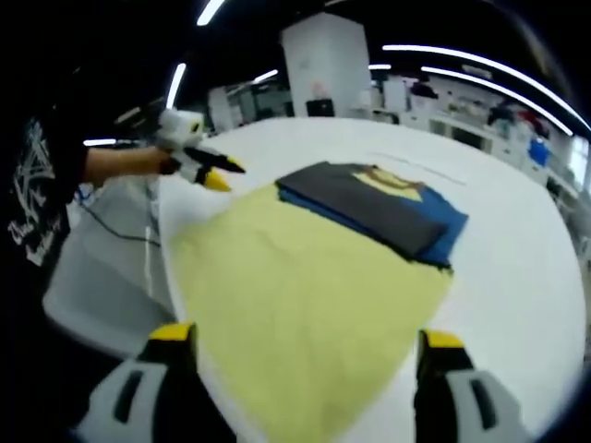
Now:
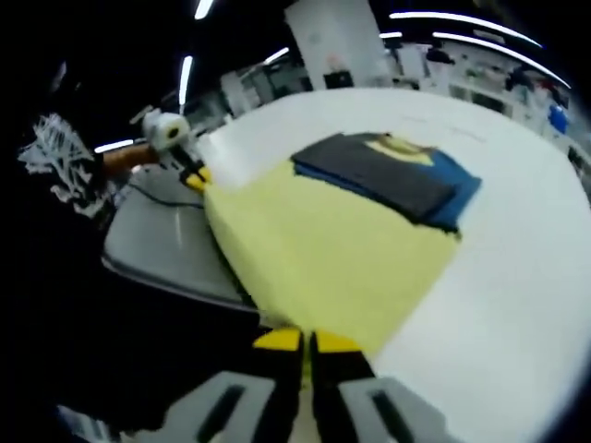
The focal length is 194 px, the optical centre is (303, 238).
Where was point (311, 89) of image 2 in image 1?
[293, 114]
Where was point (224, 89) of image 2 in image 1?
[210, 104]
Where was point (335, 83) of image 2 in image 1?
[317, 111]
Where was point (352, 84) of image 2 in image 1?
[333, 113]
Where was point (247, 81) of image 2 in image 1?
[233, 98]
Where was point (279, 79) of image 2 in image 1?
[264, 101]
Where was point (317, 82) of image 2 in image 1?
[299, 108]
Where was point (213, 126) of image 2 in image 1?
hidden
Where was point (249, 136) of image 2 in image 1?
hidden
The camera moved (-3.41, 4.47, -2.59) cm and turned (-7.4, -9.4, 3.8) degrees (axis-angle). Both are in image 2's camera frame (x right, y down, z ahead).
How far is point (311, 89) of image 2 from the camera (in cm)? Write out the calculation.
Same point in image 1: (293, 114)
Lens distortion: too large to triangulate
Depth ≈ 278.7 cm
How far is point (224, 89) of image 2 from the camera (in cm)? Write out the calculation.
Same point in image 1: (210, 104)
Lens distortion: too large to triangulate
Depth ≈ 394.8 cm
